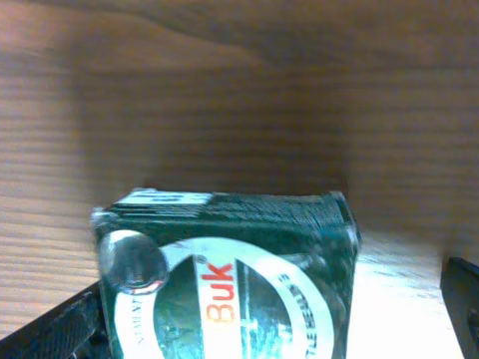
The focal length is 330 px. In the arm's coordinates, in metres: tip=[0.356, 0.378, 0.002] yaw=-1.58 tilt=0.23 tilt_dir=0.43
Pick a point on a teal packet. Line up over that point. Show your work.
Teal packet: at (228, 265)
Going straight down, the gripper lands at: (273, 297)
Gap right in the picture ≈ -0.008 m
Gap up in the picture ≈ 0.019 m
Picture right, in the arm's axes = (cos(yaw), sin(yaw)) = (cos(-1.58), sin(-1.58)) = (-0.009, -1.000)
Picture up, in the arm's axes = (-sin(yaw), cos(yaw)) = (1.000, -0.009)
Move = gap right × picture right + gap up × picture up = -0.008 × (-0.009, -1.000) + 0.019 × (1.000, -0.009) = (0.019, 0.008) m
Goal = tip + move = (0.356, 0.378) + (0.019, 0.008) = (0.375, 0.386) m
Distance to move = √(0.019² + 0.008²) = 0.021 m
Lined up before moving (within 0.02 m)? 0.021 ≥ 0.02, so no
